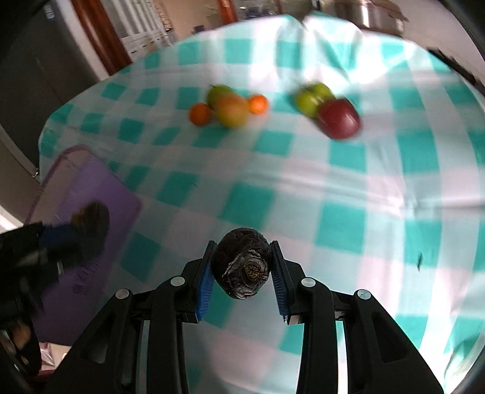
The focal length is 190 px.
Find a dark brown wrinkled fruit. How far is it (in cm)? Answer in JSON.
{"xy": [241, 263], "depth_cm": 9.8}
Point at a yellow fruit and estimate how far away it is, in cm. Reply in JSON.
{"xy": [233, 107], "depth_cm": 26.8}
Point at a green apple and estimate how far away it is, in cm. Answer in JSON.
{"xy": [307, 101], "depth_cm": 25.2}
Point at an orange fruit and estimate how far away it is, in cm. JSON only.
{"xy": [199, 114], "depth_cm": 30.8}
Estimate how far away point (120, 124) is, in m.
0.33
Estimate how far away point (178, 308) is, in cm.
6.3
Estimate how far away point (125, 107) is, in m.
0.34
